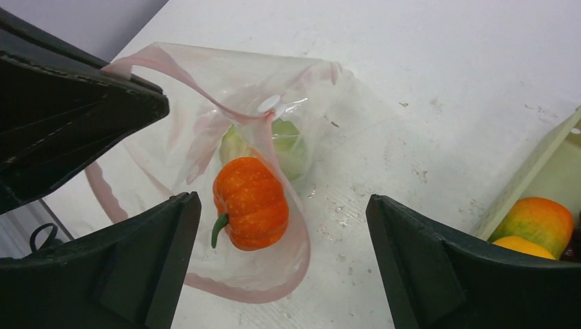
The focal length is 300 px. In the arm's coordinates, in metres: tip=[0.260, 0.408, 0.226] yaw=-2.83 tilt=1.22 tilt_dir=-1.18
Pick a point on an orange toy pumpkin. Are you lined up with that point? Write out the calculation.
Orange toy pumpkin: pixel (251, 203)
Going straight down, the gripper lands at: (323, 240)
Offset right in the picture ≈ -0.045 m
Offset up in the picture ≈ 0.018 m
Picture right, in the arm's axes = (cos(yaw), sin(yaw)) = (cos(-2.83), sin(-2.83)) = (-0.952, -0.307)
Picture up, in the arm's axes = (-sin(yaw), cos(yaw)) = (0.307, -0.952)
Move = offset right × picture right + offset up × picture up = -0.045 × (-0.952, -0.307) + 0.018 × (0.307, -0.952) = (0.048, -0.003) m
New position = tip + move = (0.260, 0.408) + (0.048, -0.003) = (0.308, 0.405) m
Length of the move = √(0.048² + (-0.003)²) = 0.048 m
Lined up (within 0.02 m)? 0.048 ≥ 0.02, so no
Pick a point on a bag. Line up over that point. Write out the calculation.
Bag: pixel (251, 127)
Going straight down, the gripper lands at: (323, 240)
Offset right in the picture ≈ -0.022 m
Offset up in the picture ≈ 0.047 m
Picture right, in the arm's axes = (cos(yaw), sin(yaw)) = (cos(-2.83), sin(-2.83)) = (-0.952, -0.307)
Picture up, in the arm's axes = (-sin(yaw), cos(yaw)) = (0.307, -0.952)
Move = offset right × picture right + offset up × picture up = -0.022 × (-0.952, -0.307) + 0.047 × (0.307, -0.952) = (0.035, -0.038) m
New position = tip + move = (0.260, 0.408) + (0.035, -0.038) = (0.295, 0.370) m
Length of the move = √(0.035² + (-0.038)²) = 0.052 m
Already lined up (within 0.02 m)? 0.052 ≥ 0.02, so no
